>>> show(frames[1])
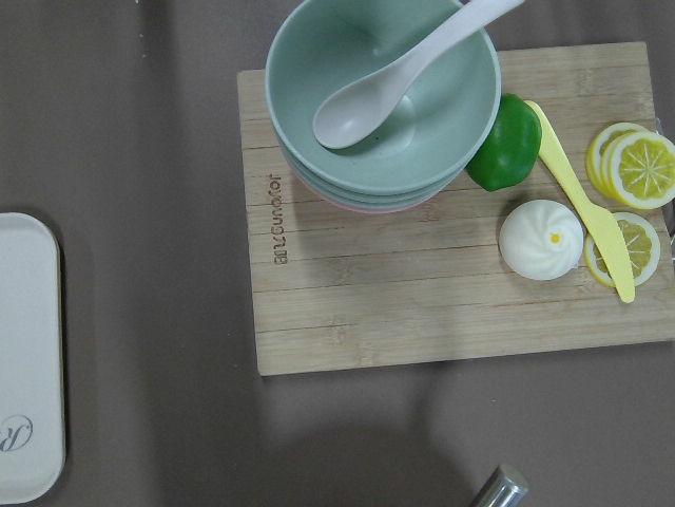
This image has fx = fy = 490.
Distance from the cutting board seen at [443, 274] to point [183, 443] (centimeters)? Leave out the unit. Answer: 24.2
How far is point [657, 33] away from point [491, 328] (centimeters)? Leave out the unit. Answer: 28.1
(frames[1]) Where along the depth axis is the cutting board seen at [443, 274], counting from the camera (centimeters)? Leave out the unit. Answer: 37.7
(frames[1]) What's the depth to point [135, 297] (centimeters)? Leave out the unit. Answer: 39.0
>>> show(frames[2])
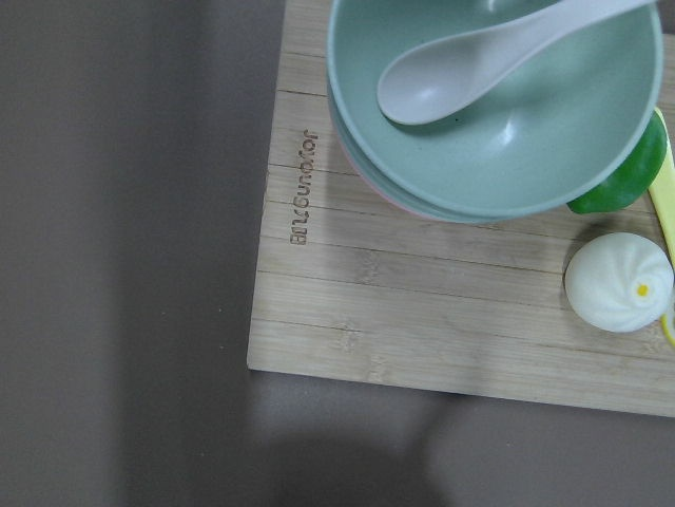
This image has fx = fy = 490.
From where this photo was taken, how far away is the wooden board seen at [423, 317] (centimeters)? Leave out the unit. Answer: 31.0
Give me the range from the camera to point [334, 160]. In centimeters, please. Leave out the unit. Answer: 29.9
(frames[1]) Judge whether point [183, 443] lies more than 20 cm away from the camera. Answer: yes
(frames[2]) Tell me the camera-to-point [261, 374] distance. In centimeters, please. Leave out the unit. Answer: 32.8
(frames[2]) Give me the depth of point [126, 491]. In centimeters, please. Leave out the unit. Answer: 33.6
